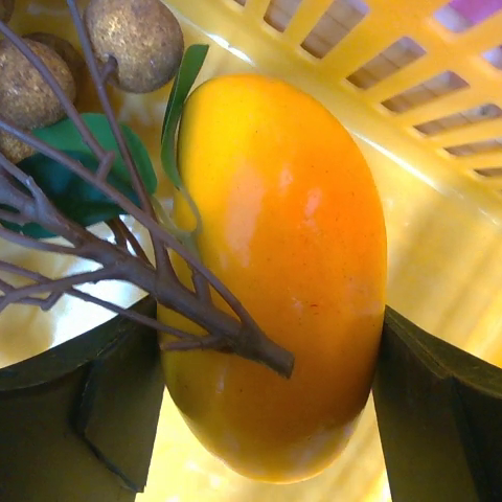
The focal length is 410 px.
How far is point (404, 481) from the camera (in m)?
0.102
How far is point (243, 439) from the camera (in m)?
0.106
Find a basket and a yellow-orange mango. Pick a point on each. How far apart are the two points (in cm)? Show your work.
Basket: at (475, 136), depth ≈ 12.5 cm
Yellow-orange mango: at (281, 261), depth ≈ 9.7 cm
Gap in the image plane ≈ 7.1 cm
Depth gap = 12.5 - 9.7 = 2.8 cm
Total distance = √(gap in the image plane² + depth gap²) = √(7.1² + 2.8²) = 7.6 cm
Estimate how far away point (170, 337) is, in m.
0.109
